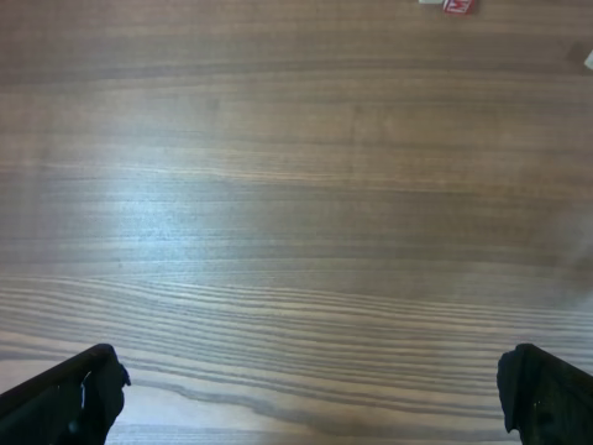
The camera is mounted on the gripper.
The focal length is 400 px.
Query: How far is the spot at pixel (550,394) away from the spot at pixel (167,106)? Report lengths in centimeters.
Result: roughly 50.3 cm
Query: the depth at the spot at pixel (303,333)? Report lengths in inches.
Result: roughly 17.4 in
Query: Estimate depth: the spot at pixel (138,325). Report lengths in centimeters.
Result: roughly 45.9 cm
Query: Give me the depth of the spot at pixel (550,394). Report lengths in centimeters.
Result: roughly 7.6 cm
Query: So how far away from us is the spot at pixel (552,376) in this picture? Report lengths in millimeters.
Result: roughly 75 mm
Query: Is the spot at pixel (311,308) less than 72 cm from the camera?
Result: yes
